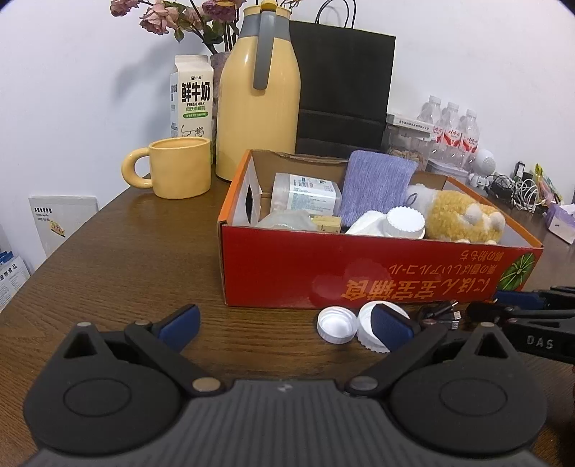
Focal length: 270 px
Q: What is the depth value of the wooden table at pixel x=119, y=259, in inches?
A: I'd say 9.2 in.
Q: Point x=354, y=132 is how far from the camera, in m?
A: I'd say 0.517 m.
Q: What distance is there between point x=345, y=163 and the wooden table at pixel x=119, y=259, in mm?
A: I get 314 mm.
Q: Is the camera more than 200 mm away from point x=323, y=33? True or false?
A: True
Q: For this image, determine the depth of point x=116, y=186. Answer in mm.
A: Somewhere near 705 mm.
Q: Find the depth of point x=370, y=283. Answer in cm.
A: I'd say 18.8 cm.
